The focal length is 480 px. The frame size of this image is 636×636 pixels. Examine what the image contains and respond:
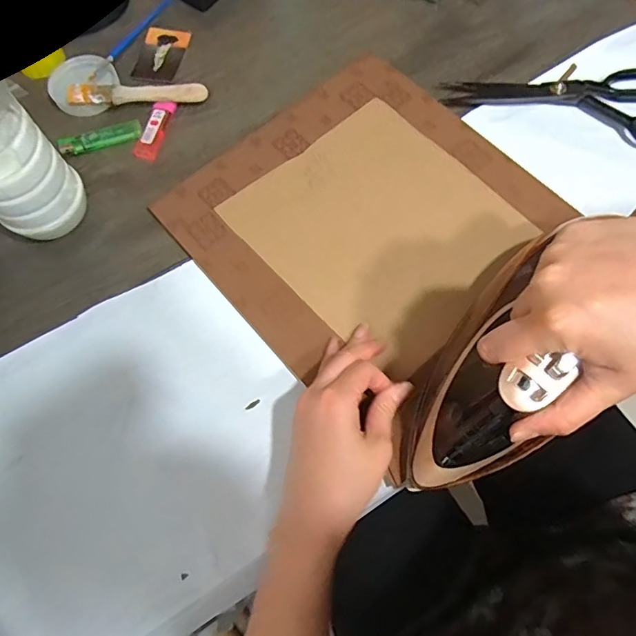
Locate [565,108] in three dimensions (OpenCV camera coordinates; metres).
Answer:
(0.250, -0.211, 0.484)

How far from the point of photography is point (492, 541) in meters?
0.480

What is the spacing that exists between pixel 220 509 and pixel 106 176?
0.337 metres

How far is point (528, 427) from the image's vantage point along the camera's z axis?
0.891ft

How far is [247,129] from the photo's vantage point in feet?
1.605

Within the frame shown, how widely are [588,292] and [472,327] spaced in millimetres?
125

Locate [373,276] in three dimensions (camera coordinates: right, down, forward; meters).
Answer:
(0.050, -0.038, 0.434)

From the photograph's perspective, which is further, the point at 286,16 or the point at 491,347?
the point at 286,16

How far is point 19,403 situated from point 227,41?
1.421 feet

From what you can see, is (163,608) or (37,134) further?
(37,134)

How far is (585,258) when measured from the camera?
0.252 meters

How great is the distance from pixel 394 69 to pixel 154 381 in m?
0.398

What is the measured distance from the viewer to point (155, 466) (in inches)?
14.81

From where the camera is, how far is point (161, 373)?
1.315ft

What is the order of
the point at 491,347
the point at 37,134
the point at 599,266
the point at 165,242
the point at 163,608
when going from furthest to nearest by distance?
the point at 165,242 > the point at 37,134 > the point at 163,608 > the point at 491,347 > the point at 599,266

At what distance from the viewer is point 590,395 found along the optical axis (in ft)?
0.845

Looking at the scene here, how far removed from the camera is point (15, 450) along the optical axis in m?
0.378

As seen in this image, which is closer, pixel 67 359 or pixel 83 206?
pixel 67 359

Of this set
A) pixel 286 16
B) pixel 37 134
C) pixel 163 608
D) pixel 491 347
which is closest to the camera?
pixel 491 347

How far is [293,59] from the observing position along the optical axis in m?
0.528

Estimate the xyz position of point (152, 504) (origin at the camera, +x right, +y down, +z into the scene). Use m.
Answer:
(-0.126, 0.143, 0.366)

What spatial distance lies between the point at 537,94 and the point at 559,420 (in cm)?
37.3

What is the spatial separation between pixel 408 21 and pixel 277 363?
42.4 cm
